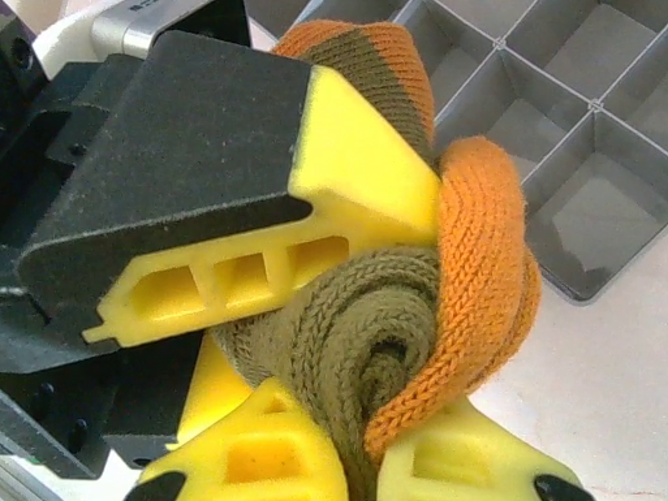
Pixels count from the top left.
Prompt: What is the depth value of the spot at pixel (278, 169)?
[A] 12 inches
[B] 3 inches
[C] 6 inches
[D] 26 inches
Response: [B] 3 inches

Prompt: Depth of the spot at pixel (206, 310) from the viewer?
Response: 3 inches.

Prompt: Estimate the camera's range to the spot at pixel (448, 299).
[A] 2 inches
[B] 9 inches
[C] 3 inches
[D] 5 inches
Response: [C] 3 inches

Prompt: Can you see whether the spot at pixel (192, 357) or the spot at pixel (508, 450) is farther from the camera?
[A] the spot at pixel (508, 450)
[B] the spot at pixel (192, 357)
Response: [B] the spot at pixel (192, 357)

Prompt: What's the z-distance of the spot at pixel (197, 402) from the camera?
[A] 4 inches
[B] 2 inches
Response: [A] 4 inches

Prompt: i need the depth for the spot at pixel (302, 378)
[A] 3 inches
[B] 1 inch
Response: [A] 3 inches

